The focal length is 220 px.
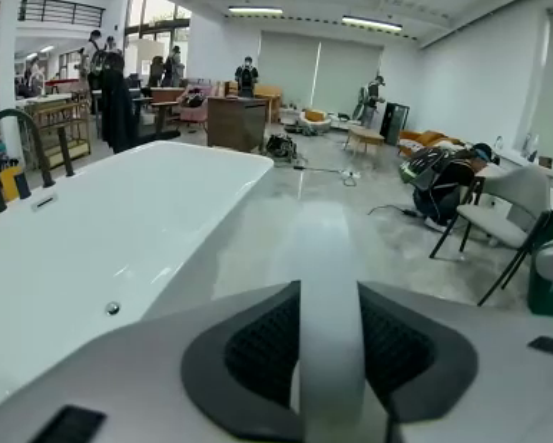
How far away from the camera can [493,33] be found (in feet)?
4.077

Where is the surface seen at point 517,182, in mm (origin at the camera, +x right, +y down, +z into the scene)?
(1475, -165, 821)

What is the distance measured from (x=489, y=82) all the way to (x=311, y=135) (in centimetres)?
343.0

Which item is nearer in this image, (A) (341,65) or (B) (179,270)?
(B) (179,270)

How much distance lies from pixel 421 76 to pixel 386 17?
5.742 feet

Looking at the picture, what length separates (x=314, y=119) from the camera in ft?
16.206

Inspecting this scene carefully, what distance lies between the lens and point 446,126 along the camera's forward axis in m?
2.741

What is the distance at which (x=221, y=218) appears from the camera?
583 millimetres

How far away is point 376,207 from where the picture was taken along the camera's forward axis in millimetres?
1835

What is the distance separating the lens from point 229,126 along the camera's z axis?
223.6 cm

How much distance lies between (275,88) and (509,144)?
530.5 centimetres

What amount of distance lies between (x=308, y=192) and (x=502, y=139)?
231.3cm

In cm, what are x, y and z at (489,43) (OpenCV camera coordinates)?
(280.0, -231.2, 138.2)

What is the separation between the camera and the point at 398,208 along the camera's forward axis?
1.805 meters

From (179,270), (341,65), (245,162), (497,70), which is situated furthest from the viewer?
(341,65)

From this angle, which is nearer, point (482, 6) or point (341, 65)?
point (482, 6)

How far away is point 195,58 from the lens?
201.17 inches

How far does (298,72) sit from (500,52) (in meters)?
4.618

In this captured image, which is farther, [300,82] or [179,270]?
[300,82]

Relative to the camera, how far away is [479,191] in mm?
997

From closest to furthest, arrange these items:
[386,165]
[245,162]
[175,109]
[245,162]
[386,165]
[175,109]

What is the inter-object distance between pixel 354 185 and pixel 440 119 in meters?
2.634

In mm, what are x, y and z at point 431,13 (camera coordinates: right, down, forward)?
(2564, -3543, 2015)
